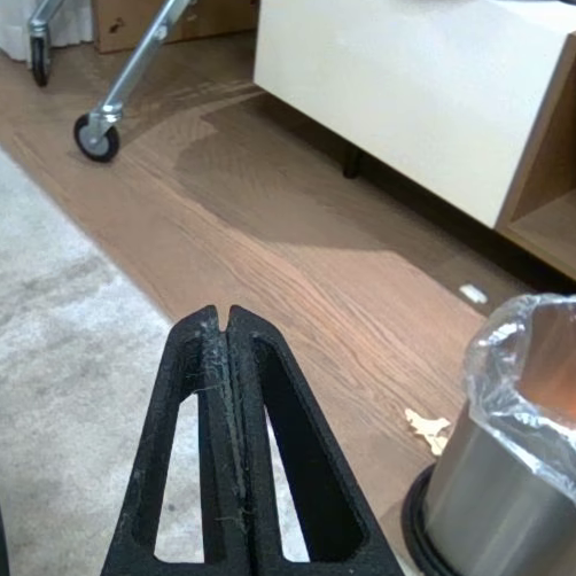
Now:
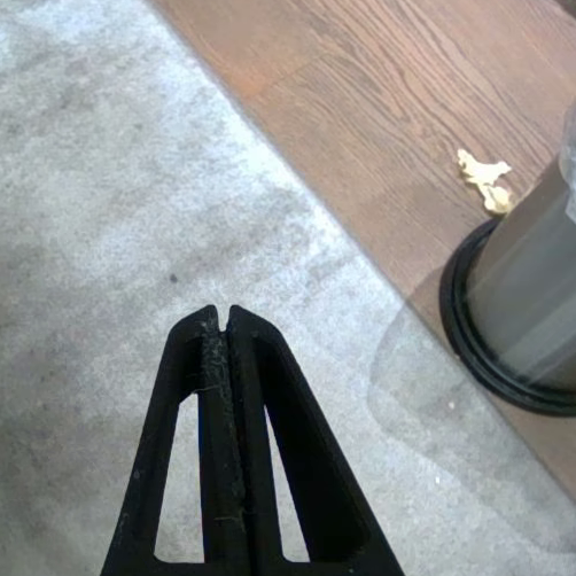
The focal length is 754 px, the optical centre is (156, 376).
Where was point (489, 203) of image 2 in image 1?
[435, 450]
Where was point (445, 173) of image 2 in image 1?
[397, 427]
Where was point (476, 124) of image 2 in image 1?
[418, 391]
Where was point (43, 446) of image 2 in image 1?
out of view
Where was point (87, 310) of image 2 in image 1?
[96, 533]
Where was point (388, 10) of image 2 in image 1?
[340, 311]
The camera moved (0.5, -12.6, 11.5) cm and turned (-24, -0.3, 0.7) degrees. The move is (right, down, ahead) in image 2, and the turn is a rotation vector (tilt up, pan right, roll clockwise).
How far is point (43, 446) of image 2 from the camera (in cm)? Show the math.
Same point in image 1: out of view, so can't triangulate
Estimated depth ~ 74.6 cm
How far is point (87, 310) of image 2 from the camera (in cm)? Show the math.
Same point in image 1: (96, 533)
Lens distortion: small
Corrected for the turn = (96, 533) rotated by (24, 0.3, -0.7) degrees = (100, 213)
Parallax in y = 213 - 310 = -97 px
Pixels from centre = 213 - 376 = -163 px
Depth = (focal length * move down - pixels from centre * move ahead) / parallax = (754 * (-12.6) - (-163) * 11.5) / (-97) = (-9500.4 - (-1874.5)) / (-97) = -7625.9 / (-97) = 78.6 cm
